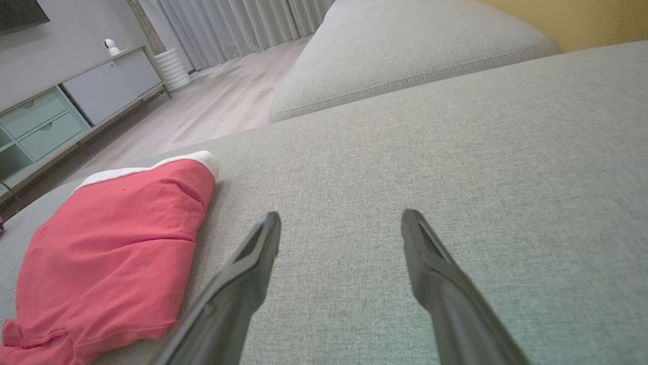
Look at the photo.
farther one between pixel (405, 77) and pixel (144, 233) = pixel (405, 77)
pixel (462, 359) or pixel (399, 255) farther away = pixel (399, 255)
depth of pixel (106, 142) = 230.3 cm
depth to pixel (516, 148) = 20.7 cm
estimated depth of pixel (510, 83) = 29.7 cm
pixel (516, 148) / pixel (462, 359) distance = 19.3 cm
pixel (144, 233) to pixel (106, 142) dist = 260.2 cm
